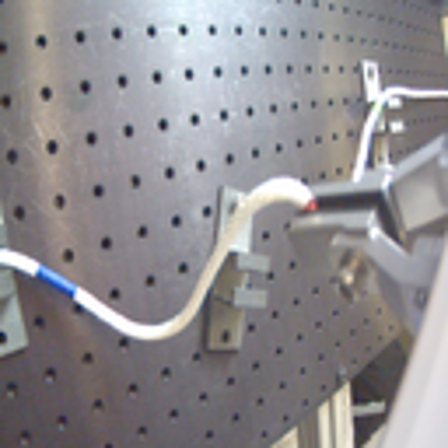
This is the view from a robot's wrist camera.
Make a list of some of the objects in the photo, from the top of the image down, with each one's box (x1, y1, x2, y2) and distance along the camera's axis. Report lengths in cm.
gray metal bracket: [206, 186, 270, 350]; 25.6 cm
gray metal bracket: [0, 210, 28, 357]; 18.1 cm

